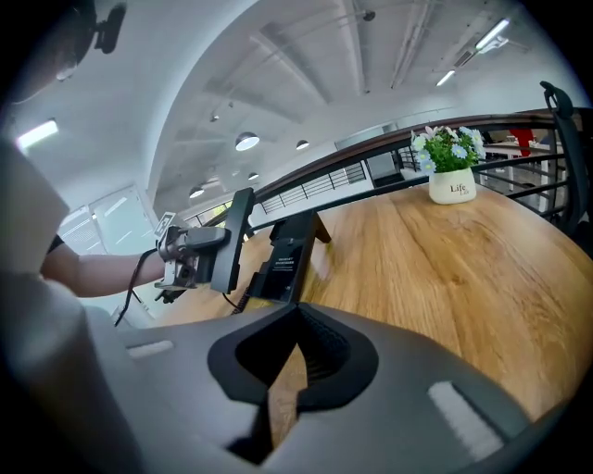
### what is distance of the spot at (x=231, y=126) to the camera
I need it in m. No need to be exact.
That's 3.15 metres.

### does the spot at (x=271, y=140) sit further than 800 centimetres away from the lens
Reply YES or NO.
NO

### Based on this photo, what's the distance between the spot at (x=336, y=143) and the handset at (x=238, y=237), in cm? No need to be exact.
Best guess: 637 centimetres.

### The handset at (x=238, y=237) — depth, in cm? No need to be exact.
Its depth is about 21 centimetres.

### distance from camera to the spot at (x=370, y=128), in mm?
I'd say 4209 millimetres.

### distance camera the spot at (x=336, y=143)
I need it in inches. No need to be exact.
About 199 inches from the camera.

